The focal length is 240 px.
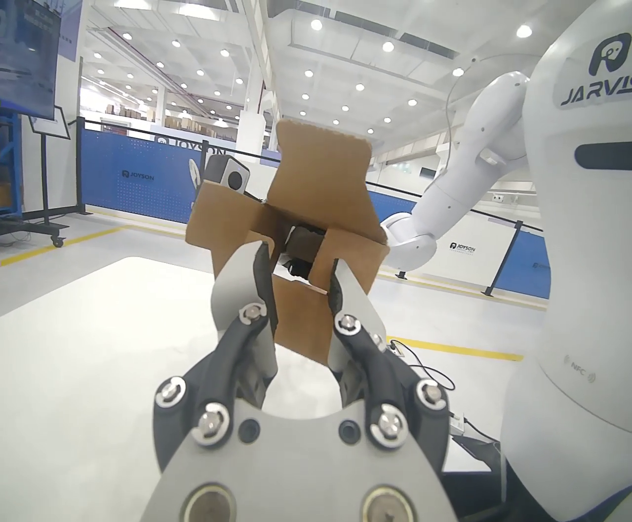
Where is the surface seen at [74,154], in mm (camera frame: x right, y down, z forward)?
(-2739, -1340, 2651)

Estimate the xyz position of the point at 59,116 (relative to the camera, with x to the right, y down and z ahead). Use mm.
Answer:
(-2258, -1388, 1985)

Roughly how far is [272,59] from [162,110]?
233.4cm

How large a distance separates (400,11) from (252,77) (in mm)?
2666

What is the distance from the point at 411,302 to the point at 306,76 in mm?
4761

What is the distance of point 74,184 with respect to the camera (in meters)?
2.775

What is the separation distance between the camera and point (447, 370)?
5.144 ft

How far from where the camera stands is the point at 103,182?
9.362ft

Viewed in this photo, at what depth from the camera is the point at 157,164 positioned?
2.808 meters

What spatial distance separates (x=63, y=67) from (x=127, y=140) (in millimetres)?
875

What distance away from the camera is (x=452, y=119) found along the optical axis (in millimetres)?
4686

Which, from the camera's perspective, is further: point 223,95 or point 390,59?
point 223,95

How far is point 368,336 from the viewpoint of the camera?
0.082 m

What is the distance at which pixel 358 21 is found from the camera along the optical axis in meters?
3.138

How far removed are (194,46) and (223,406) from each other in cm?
586.4

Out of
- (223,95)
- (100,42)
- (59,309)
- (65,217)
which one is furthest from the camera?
(223,95)

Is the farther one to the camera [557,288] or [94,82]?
[94,82]

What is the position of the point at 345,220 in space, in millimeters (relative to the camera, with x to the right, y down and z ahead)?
(23, -24, 127)

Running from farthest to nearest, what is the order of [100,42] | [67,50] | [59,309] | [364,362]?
[100,42], [67,50], [59,309], [364,362]

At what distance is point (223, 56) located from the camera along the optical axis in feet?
13.877

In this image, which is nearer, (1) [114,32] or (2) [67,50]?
(2) [67,50]

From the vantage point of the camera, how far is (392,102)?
491.7cm

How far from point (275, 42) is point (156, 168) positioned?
307.9 cm
